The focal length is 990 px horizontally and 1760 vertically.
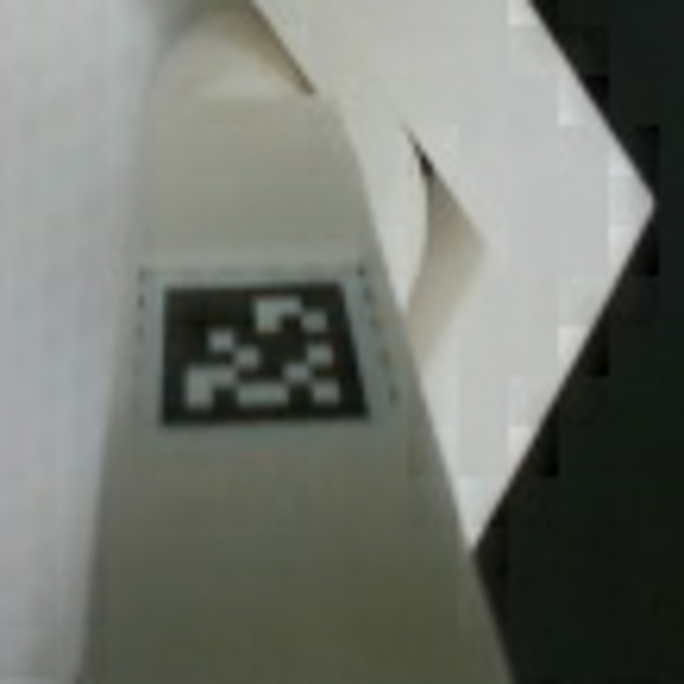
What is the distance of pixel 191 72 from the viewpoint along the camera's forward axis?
0.151 meters

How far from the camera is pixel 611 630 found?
0.725 ft

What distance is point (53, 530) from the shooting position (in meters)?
0.191

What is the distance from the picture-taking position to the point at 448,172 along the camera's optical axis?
0.160m

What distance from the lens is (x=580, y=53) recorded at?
19.0 centimetres

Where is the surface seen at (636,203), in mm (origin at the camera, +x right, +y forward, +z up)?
(47, 167, 13)

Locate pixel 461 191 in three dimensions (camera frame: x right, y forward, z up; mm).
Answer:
(19, 161, 14)

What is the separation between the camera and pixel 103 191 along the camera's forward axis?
0.178 m

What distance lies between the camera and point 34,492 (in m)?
0.188

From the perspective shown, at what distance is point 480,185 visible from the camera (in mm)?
161

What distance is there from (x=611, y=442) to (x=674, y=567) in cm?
2.3

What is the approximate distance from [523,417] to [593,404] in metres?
0.042

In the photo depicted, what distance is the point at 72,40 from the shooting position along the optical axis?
6.72 inches

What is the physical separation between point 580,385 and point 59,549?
10.5cm

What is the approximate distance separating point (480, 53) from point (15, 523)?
10.2 centimetres

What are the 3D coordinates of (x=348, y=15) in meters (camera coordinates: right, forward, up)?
(0.001, 0.151, 0.028)

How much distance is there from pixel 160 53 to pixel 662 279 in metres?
0.102
